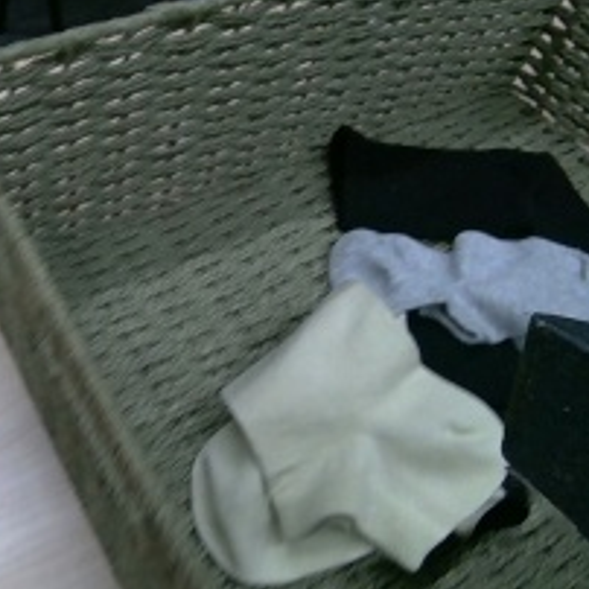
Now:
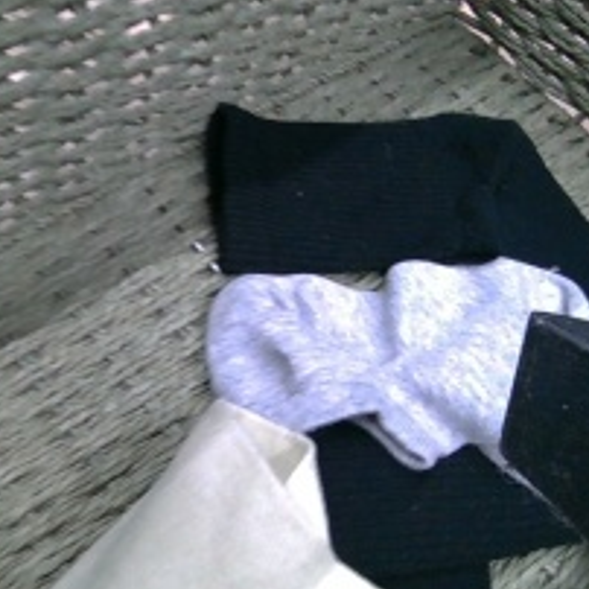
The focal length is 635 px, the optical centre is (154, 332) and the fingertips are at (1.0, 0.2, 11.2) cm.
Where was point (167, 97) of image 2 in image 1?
[311, 114]
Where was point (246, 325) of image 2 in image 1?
[358, 253]
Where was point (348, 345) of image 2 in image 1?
[427, 272]
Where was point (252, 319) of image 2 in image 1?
[363, 249]
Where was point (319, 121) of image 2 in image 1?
[409, 145]
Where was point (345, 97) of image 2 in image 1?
[427, 134]
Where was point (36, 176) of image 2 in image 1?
[225, 155]
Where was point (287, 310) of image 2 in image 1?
[386, 246]
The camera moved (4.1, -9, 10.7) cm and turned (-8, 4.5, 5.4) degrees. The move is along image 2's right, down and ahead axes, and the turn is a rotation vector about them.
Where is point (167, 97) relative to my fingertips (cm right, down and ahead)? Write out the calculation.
Same point in image 1: (311, 114)
Lens distortion: small
With the camera's turn undone = (311, 114) rotated by (8, -4.5, -5.4) degrees = (241, 1)
Disparity in y = 1 − 97 = -96 px
Pixels from centre = 1 − 332 = -331 px
Depth = (focal length × move down − pixels from centre × move ahead) / disparity = (635 × (-9) − (-331) × 10.7) / (-96) = (-5715 − (-3541.7)) / (-96) = -2173.3 / (-96) = 22.6 cm
Right of the camera = (x − centre x) × depth / focal length = (167 − 154) × 22.6 / 635 = 0.5 cm
Down from the camera = (y − centre y) × depth / focal length = (97 − 332) × 22.6 / 635 = -8.4 cm
From the fingertips = (right, down, depth) − fingertips = (0.5, -8.4, 22.6) − (1.0, 0.2, 11.2) = (-0.5, -8.6, 11.4) cm
Is that point where the fingertips would close? no
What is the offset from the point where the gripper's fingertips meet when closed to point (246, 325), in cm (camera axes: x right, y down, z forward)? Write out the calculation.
Same point in image 1: (358, 253)
Lens distortion: small
With the camera's turn undone = (358, 253) rotated by (8, -4.5, -5.4) degrees = (297, 147)
Disparity in y = 147 − 325 = -178 px
Pixels from centre = 147 − 332 = -185 px
Depth = (focal length × move down − pixels from centre × move ahead) / disparity = (635 × (-9) − (-185) × 10.7) / (-178) = (-5715 − (-1979.5)) / (-178) = -3735.5 / (-178) = 21.0 cm
Right of the camera = (x − centre x) × depth / focal length = (246 − 154) × 21.0 / 635 = 3.0 cm
Down from the camera = (y − centre y) × depth / focal length = (325 − 332) × 21.0 / 635 = -0.2 cm
From the fingertips = (right, down, depth) − fingertips = (3.0, -0.2, 21.0) − (1.0, 0.2, 11.2) = (2.0, -0.4, 9.8) cm
Is that point where the fingertips would close? no
